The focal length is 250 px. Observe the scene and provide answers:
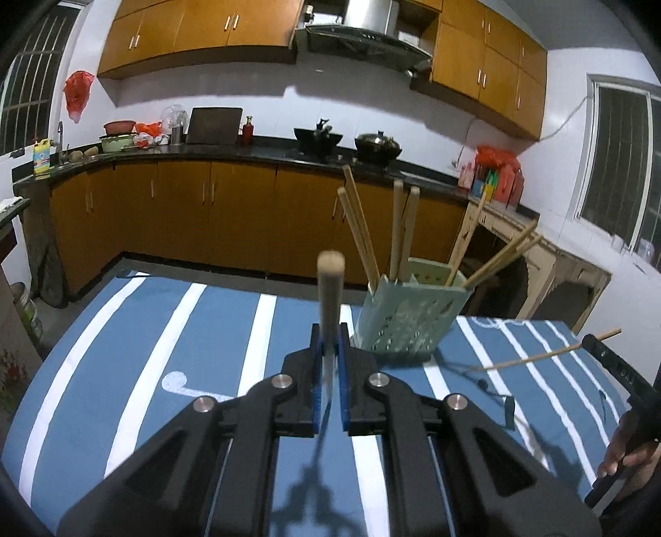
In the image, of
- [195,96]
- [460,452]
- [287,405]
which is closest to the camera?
[460,452]

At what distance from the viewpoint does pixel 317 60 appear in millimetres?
1410

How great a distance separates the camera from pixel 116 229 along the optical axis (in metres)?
1.326

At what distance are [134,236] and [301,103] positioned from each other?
5.024 ft

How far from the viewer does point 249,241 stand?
1482 mm

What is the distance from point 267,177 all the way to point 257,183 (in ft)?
0.221

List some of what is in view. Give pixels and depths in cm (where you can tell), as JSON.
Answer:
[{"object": "table", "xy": [206, 351], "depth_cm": 30.4}, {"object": "holder", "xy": [407, 318], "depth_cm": 31.0}, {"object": "chopstick", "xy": [331, 289]}]

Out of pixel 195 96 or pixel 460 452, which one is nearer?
pixel 460 452

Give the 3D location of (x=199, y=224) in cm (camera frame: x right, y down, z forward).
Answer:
(-80.0, -27.4, 139.2)

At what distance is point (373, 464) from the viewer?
0.212 m

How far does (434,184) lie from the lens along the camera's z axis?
1646 mm

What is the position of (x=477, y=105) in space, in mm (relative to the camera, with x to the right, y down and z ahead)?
(1101, -1219, 1361)

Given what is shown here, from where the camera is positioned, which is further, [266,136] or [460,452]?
[266,136]

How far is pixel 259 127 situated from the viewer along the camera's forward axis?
1633mm

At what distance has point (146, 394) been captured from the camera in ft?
0.710

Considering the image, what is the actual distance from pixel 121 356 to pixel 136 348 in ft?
0.093

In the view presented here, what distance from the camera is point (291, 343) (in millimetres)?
359

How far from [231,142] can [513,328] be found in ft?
6.437
